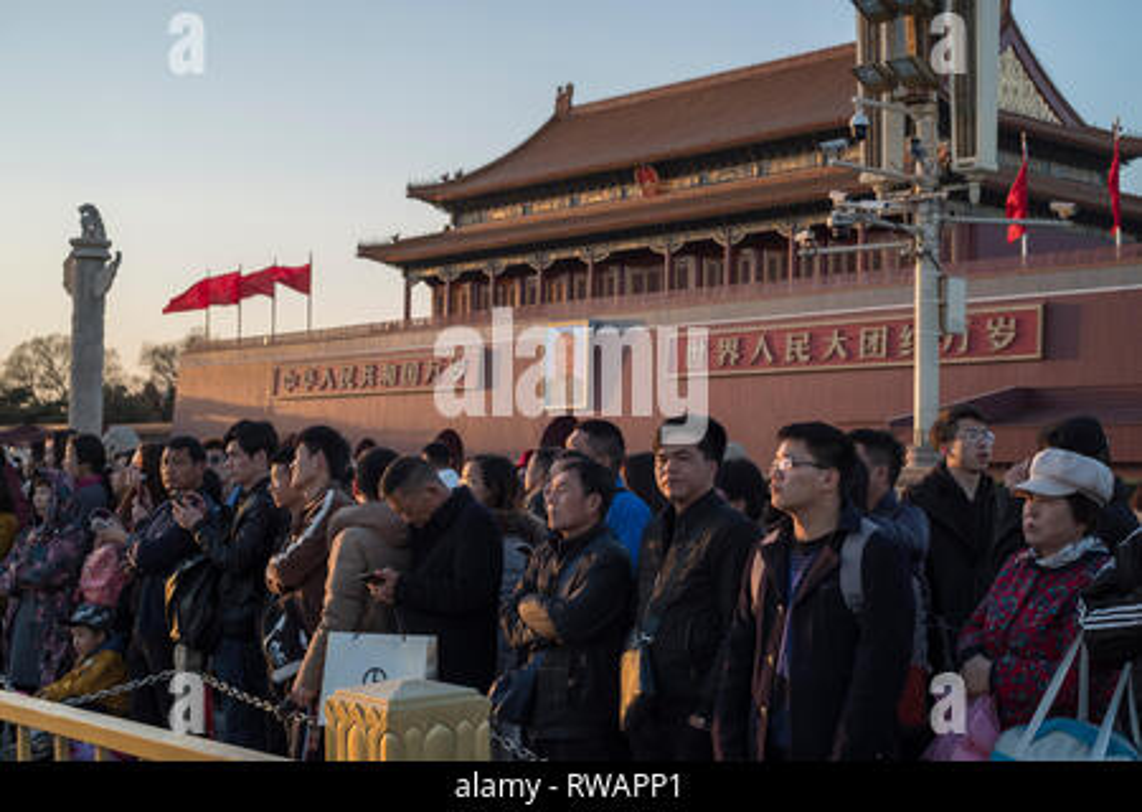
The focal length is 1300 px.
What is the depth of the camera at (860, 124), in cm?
1391.4
